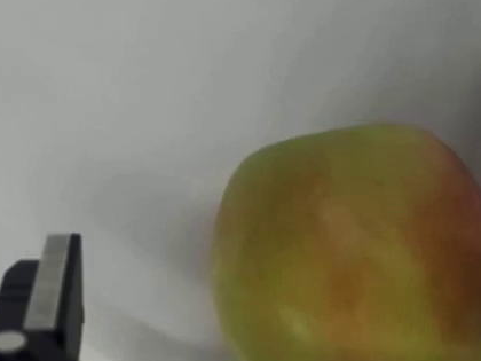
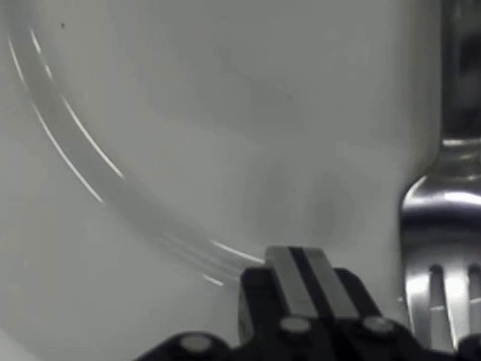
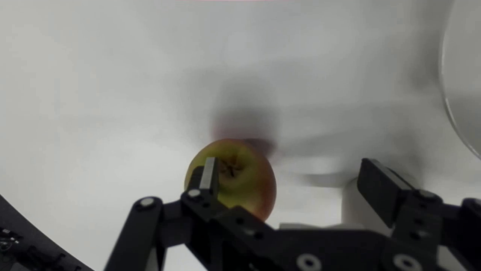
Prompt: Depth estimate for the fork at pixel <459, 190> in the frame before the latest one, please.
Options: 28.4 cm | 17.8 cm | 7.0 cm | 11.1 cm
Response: 17.8 cm

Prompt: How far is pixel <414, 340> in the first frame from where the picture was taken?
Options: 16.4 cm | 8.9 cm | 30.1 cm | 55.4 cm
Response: 16.4 cm

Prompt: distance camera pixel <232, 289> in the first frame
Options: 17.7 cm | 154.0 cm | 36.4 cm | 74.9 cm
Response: 17.7 cm

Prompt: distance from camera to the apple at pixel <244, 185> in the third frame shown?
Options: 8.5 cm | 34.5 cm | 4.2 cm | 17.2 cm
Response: 17.2 cm

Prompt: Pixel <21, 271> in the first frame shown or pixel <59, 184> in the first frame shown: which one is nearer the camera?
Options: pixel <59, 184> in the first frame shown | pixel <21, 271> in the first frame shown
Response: pixel <21, 271> in the first frame shown

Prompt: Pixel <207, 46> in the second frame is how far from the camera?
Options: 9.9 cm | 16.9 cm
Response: 16.9 cm

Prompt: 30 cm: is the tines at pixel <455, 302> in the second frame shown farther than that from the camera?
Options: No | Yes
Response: No

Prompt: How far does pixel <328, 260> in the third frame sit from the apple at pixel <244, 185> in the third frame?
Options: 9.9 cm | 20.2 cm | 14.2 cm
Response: 9.9 cm

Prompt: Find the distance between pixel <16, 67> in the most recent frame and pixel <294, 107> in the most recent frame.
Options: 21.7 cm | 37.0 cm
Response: 21.7 cm

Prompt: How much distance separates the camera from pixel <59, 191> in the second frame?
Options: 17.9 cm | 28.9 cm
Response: 17.9 cm

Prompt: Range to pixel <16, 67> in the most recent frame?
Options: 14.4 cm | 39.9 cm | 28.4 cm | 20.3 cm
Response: 20.3 cm

